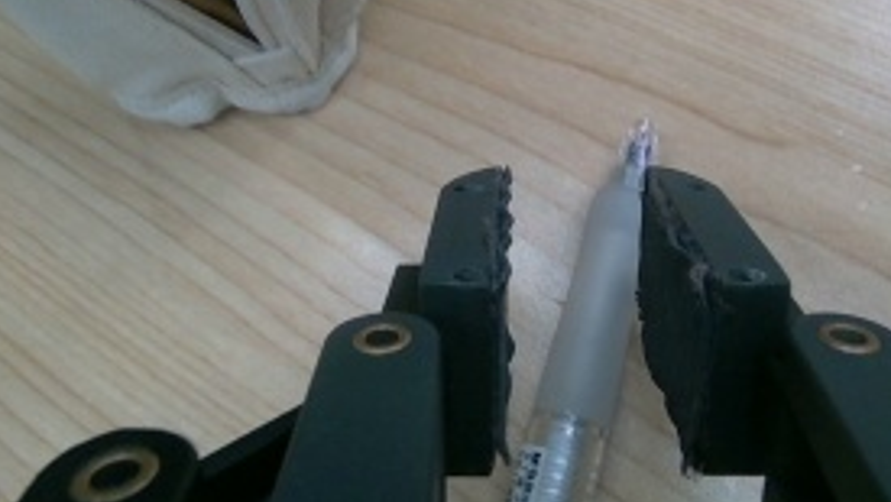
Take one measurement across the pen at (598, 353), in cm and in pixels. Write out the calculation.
Actual size ≈ 1.1 cm
Edge pixels: (552, 341), (624, 361)
Size in the image = √((624 − 552)² + (361 − 341)²) = 75 px
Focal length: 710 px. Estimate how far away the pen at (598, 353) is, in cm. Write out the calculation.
Distance = focal length × actual size / size in the image = 710 × 1.1 / 75 = 10.4 cm
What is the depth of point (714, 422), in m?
0.074
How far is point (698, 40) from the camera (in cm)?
14.4
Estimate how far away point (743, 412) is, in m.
0.073
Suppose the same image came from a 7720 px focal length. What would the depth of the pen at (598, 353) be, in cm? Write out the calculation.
Distance = focal length × actual size / size in the image = 7720 × 1.1 / 75 = 113.2 cm
